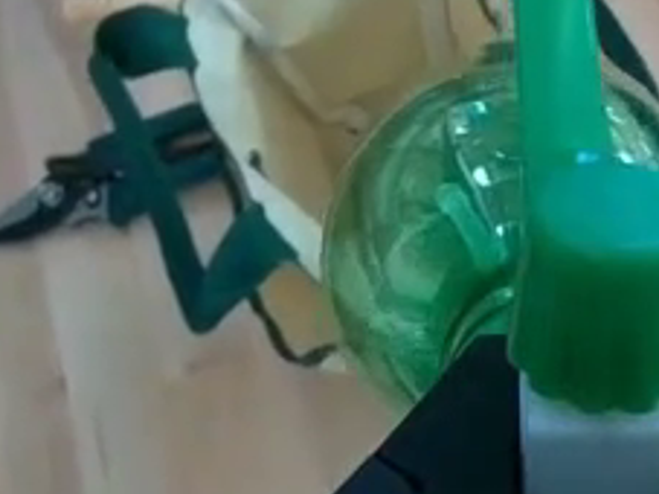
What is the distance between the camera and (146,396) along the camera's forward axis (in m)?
0.46

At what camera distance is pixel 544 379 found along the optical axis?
3.01 inches

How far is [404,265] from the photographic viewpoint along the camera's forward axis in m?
0.13

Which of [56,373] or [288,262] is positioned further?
[56,373]

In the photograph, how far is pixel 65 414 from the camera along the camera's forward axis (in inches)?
18.38

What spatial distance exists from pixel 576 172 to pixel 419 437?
0.084 feet

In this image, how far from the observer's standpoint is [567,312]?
7.2cm

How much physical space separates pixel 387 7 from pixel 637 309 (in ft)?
1.03

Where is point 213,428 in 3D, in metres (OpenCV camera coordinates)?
(-0.050, 0.082, 0.444)

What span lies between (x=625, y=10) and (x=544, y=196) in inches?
17.35

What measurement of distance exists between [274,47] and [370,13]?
4.0cm

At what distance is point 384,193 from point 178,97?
405mm

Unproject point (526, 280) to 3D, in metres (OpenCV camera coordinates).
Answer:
(0.016, 0.003, 0.076)

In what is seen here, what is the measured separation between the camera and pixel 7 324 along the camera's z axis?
0.49m

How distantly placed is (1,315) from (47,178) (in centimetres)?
7.2

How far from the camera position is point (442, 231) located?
12.6 cm

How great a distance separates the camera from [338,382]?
1.430 ft

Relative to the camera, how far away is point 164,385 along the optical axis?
0.46 metres

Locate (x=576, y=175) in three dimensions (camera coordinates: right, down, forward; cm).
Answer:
(2.1, -0.6, 7.6)
